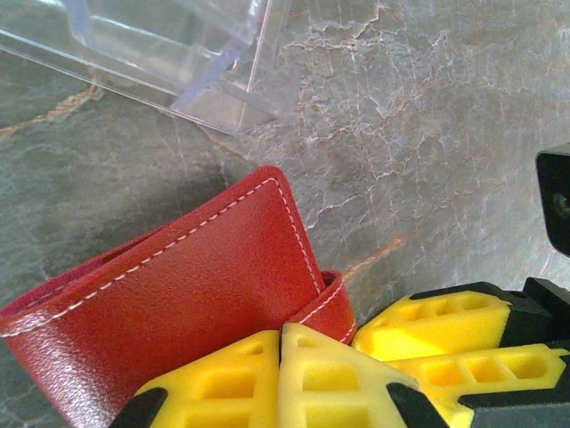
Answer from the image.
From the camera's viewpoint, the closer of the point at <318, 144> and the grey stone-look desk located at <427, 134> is the point at <318, 144>.
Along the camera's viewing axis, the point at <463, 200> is 7.6 inches out.
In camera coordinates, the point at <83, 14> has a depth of 3.1 inches.
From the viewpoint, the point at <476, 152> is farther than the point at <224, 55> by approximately 3.8 inches.
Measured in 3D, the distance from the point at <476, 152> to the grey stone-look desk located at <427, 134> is 2.0 inches.
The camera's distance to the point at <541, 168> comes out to 5.2 inches.
